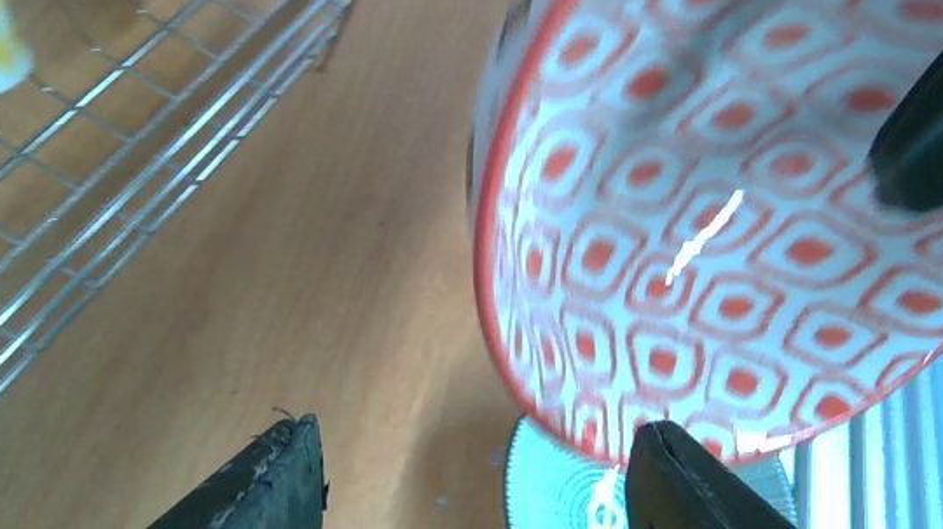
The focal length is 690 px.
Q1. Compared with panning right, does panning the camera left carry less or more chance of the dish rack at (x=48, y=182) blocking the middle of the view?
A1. more

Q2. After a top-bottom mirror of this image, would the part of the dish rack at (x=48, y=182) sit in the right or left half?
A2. left

